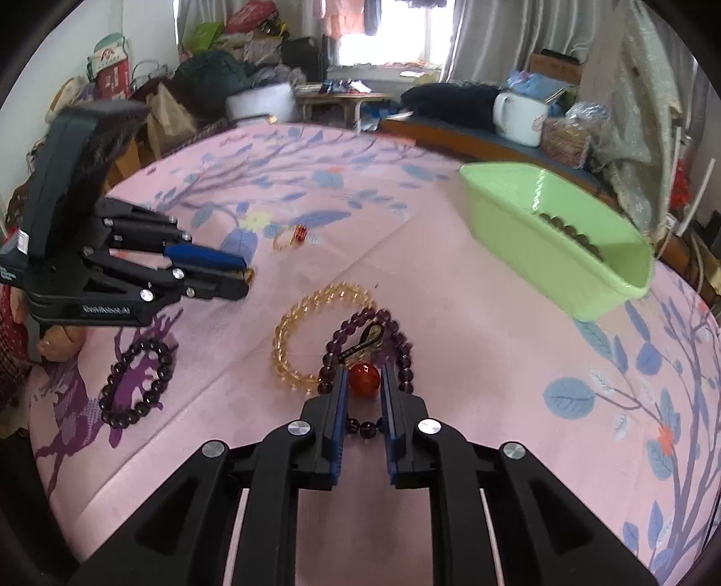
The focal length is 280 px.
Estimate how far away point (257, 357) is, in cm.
14.2
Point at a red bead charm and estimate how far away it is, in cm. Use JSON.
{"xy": [364, 377], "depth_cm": 12.5}
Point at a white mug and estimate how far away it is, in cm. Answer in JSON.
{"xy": [519, 116], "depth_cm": 29.8}
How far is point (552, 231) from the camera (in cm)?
13.5
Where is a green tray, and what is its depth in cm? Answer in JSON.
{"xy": [536, 186], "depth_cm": 24.5}
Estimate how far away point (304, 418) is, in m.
0.086
